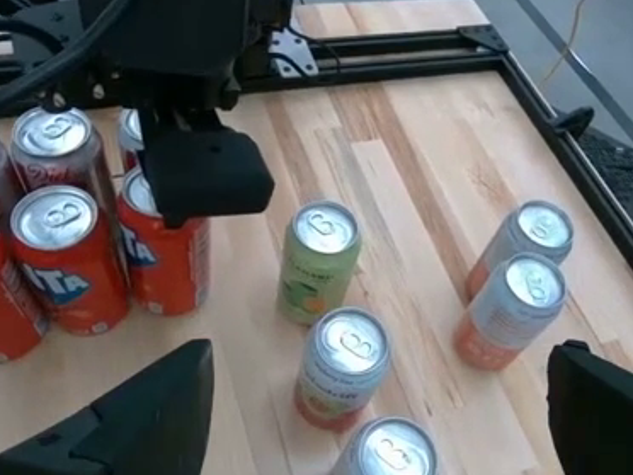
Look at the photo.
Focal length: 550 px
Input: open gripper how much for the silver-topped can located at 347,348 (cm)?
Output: approximately 6.2 cm
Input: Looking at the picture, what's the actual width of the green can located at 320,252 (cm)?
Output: approximately 6.3 cm
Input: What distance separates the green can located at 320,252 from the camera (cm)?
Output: approximately 44.9 cm
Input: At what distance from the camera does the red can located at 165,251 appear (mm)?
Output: approximately 399 mm
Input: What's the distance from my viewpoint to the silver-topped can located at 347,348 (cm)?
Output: approximately 40.6 cm
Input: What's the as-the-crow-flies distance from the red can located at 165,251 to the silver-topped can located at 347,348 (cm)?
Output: approximately 15.1 cm
